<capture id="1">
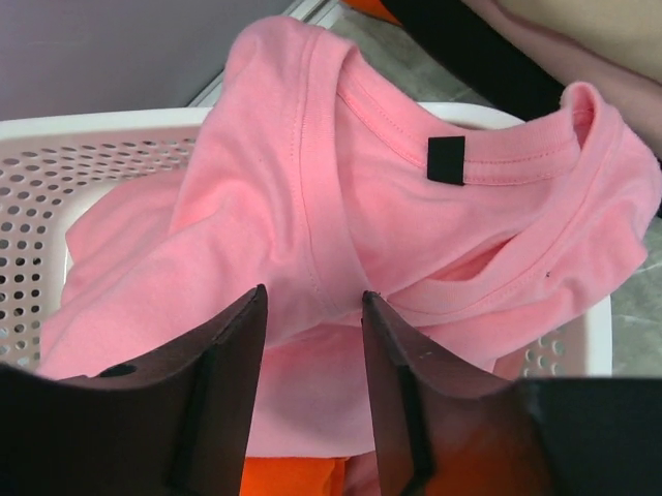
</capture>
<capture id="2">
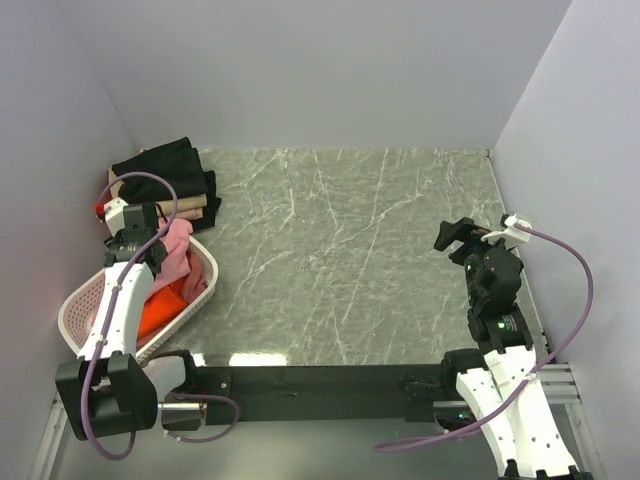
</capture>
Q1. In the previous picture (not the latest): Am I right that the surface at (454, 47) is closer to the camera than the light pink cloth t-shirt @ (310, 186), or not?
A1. No

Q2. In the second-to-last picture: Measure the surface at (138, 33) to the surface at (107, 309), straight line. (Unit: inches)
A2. 6.6 inches

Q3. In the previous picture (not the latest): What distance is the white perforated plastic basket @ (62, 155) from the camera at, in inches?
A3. 8.5 inches

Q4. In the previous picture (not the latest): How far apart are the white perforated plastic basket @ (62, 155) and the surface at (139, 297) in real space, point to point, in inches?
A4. 4.6 inches

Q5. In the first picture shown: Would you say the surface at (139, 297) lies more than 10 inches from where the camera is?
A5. No

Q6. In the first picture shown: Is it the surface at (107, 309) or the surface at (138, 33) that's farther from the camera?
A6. The surface at (138, 33)

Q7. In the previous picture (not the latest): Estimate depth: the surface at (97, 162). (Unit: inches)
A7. 9.1 inches

